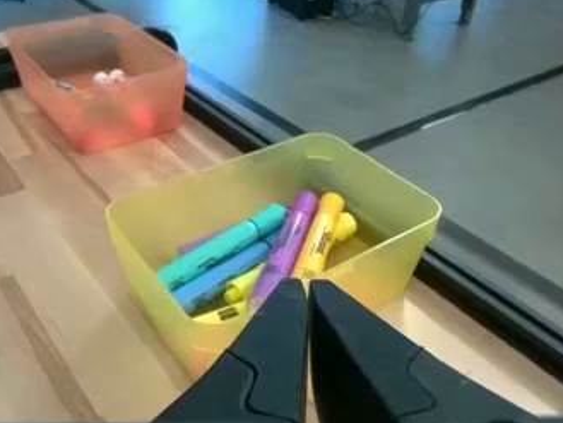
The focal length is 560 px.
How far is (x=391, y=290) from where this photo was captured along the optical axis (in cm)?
36.1

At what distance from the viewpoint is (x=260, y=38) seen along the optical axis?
3.098m

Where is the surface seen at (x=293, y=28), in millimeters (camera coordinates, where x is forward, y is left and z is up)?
(3253, -67, 1064)

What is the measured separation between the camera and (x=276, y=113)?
94.26 inches

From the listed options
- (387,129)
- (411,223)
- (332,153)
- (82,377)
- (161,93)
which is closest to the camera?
(82,377)

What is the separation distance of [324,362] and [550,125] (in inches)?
105.35

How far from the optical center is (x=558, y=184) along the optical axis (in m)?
2.084

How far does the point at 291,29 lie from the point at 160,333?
10.253ft

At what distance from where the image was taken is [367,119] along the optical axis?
2.411m

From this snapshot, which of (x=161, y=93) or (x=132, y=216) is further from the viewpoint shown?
(x=161, y=93)

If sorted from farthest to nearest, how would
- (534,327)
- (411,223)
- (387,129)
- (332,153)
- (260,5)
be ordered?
(260,5) → (387,129) → (332,153) → (411,223) → (534,327)

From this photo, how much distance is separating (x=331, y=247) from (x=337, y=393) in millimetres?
331

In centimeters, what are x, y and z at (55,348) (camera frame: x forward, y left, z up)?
(32.8, 13.5, -8.2)

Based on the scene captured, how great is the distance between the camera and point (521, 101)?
264.7 centimetres

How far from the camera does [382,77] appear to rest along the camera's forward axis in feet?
9.037

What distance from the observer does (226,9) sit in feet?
11.426

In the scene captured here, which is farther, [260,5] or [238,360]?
[260,5]

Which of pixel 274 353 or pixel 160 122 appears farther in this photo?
pixel 160 122

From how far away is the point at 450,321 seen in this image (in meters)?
0.367

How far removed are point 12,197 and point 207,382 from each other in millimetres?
434

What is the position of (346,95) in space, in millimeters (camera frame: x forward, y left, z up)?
(2588, -297, 536)

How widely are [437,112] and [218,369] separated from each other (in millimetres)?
2565

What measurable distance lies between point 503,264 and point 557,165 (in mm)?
724
